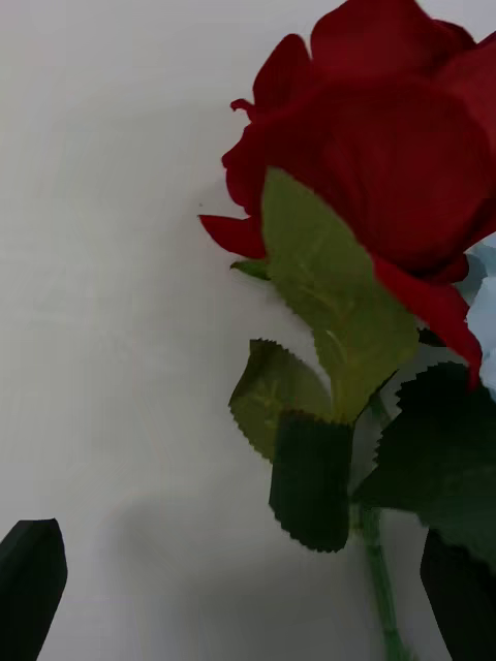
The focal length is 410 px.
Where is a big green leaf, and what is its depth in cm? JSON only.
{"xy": [359, 334], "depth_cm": 10.3}
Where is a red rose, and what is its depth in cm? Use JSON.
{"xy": [400, 125], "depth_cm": 8.7}
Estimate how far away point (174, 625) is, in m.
0.14
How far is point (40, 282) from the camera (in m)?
0.14
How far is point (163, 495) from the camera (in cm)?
13.7
